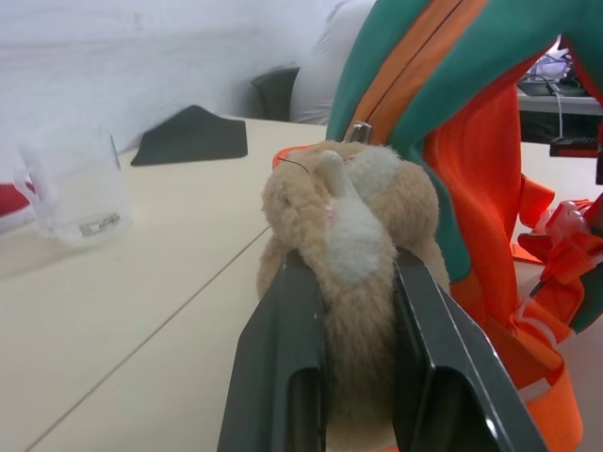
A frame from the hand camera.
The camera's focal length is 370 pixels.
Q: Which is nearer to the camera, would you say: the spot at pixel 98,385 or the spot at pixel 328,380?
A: spot at pixel 328,380
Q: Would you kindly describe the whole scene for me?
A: A dark gripper is holding a tan, fuzzy item above a pale tabletop. A clear plastic cup and a flat dark piece are on the left, while orange and green fabric fills much of the right side. A white wall and a pale, rounded cushion-like shape are in the background.
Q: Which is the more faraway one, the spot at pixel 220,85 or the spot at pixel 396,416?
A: spot at pixel 220,85
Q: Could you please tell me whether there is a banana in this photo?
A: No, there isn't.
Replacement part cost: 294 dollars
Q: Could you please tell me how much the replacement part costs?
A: The replacement part costs 294 dollars.
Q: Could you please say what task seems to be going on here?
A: The gripper seems to be picking up or moving a soft toy over a table.
